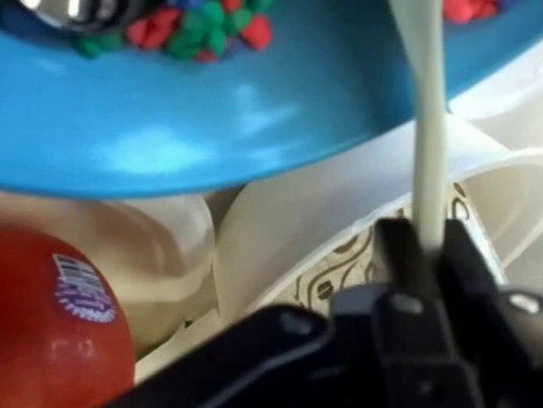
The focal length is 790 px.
Estimate the camera's range to the spot at pixel (436,153). Report lengths in centimetres.

Estimated at 15 centimetres.

What's the camera's distance to the white spoon at pixel (431,126)? Report lengths in centimetres.

Roughly 15 centimetres from the viewpoint.

How far is the spot at pixel (511,118) from me, looking through this camera? Report lengths in centimetres.

Roughly 35 centimetres from the viewpoint.

camera-to-spot at pixel (516,71) minus camera-to-spot at pixel (180,169)? Report lengths in centimetres.

Around 14 centimetres, I think.

What is the distance between the camera and the spot at pixel (118,319)? Report lengths in centimetres.

The spot at pixel (118,319) sits about 22 centimetres away.

I want to know how far the spot at pixel (310,78) is from the camera. Report lengths in centimetres.

Around 16 centimetres.

Where along the depth axis is the spot at pixel (508,320), counting from the camera? Report lengths in centimetres.

12 centimetres, roughly.

